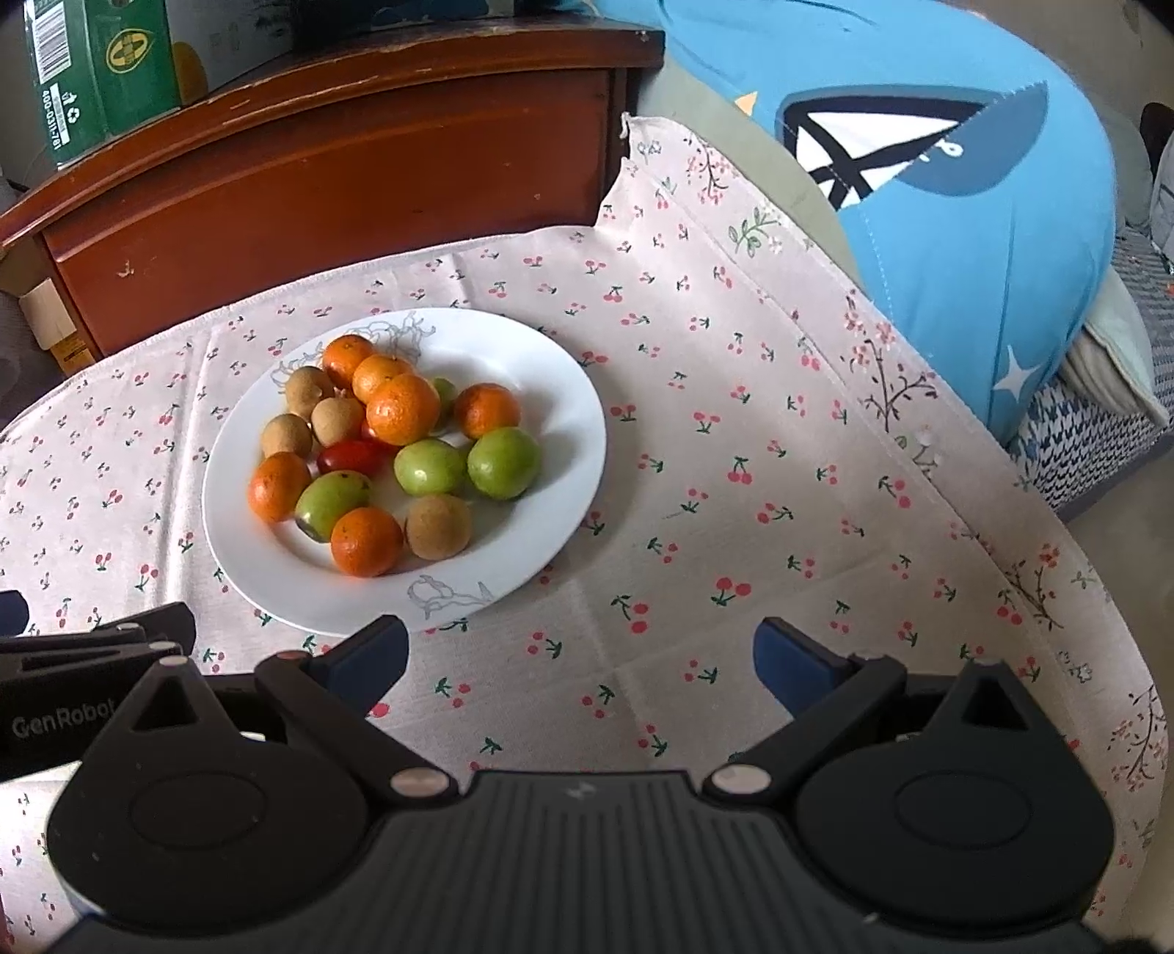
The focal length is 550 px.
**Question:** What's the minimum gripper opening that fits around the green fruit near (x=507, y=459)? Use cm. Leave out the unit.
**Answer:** 3

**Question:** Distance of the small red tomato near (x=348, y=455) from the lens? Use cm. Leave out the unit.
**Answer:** 23

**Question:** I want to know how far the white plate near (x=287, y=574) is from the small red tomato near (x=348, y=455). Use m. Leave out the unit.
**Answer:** 0.06

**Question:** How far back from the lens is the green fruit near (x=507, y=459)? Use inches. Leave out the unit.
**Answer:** 9

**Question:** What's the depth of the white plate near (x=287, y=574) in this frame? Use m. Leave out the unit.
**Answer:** 0.21

